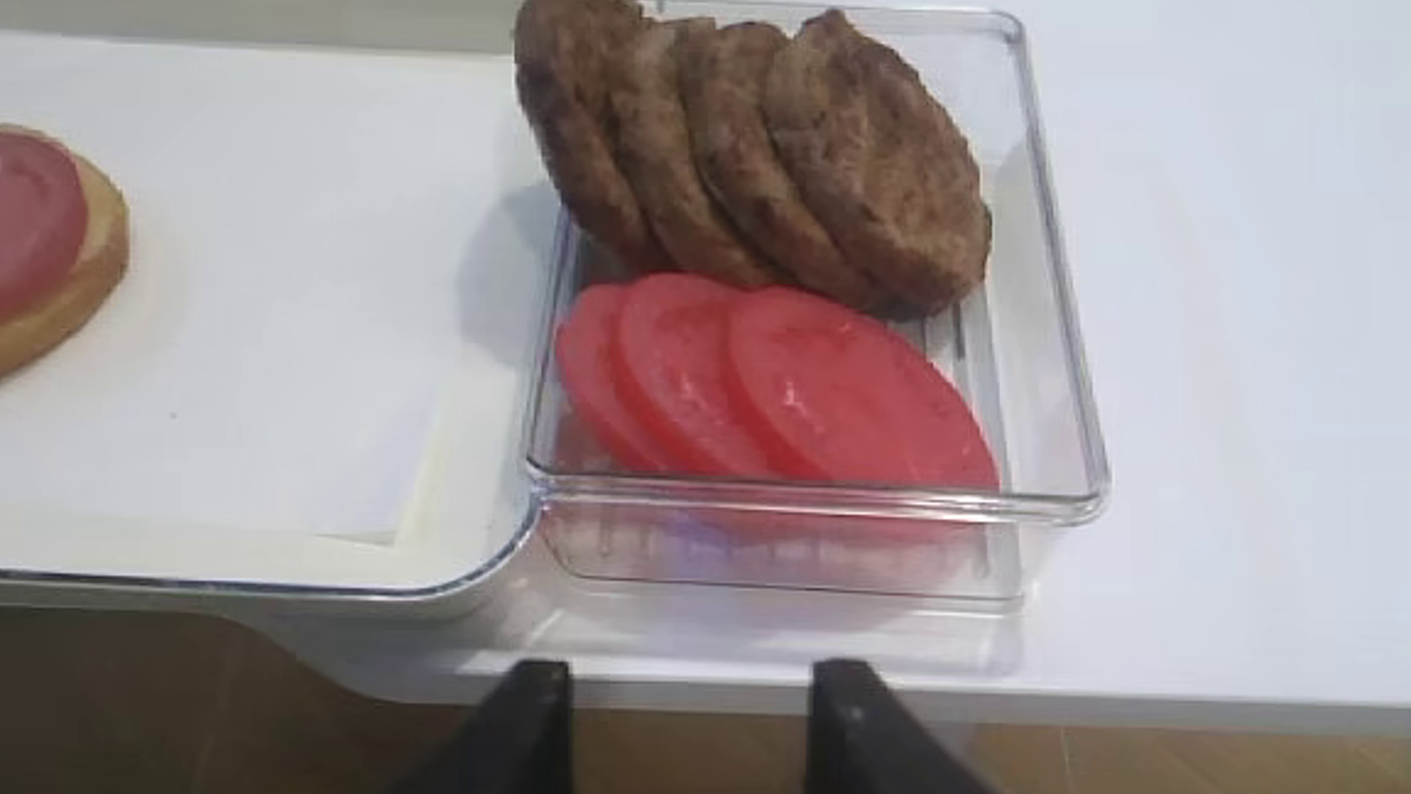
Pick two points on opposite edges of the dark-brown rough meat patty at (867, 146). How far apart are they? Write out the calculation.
Actual span ≈ 8.5 cm
Opposite edges: (789, 45), (973, 284)
Apparent span = √((973 − 789)² + (284 − 45)²) = 302 px
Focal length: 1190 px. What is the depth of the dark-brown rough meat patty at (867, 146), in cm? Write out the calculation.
Distance from the camera = focal length × actual span / apparent span = 1190 × 8.5 / 302 = 33.5 cm
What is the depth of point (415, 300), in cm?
36.4
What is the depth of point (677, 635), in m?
0.302
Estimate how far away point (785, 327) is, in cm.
31.7
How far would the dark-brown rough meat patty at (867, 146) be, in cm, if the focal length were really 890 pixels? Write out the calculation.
Distance from the camera = focal length × actual span / apparent span = 890 × 8.5 / 302 = 25.0 cm
